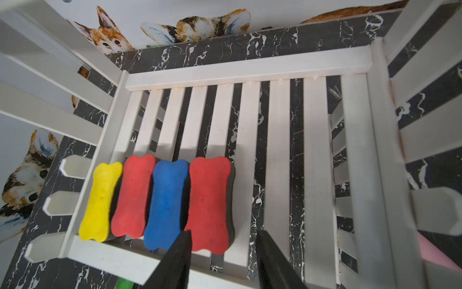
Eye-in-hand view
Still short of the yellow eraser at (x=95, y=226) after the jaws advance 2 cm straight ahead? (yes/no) Yes.
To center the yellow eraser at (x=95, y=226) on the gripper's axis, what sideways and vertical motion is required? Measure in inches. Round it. left 5 / down 2
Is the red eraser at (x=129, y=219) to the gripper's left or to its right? left
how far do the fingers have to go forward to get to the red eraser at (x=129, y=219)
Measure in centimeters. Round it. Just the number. 4
